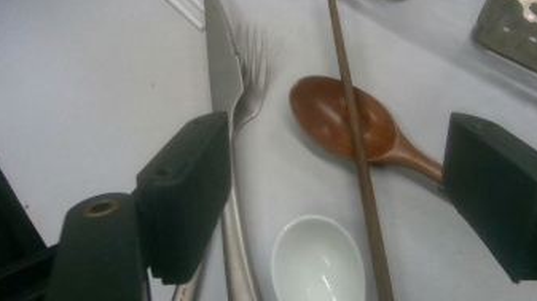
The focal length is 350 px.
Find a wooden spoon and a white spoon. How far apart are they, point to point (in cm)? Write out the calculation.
Wooden spoon: pixel (316, 94), depth ≈ 19.5 cm
White spoon: pixel (316, 260), depth ≈ 16.2 cm
Gap across the image ≈ 7.9 cm
Depth gap = 19.5 - 16.2 = 3.3 cm
Straight-line distance = sqrt(gap across the image^2 + depth gap^2) = sqrt(7.9^2 + 3.3^2) = 8.6 cm
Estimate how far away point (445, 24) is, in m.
0.231
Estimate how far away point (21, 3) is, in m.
0.285
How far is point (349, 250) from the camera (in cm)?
15.9
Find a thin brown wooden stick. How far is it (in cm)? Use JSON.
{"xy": [381, 273], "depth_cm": 16.1}
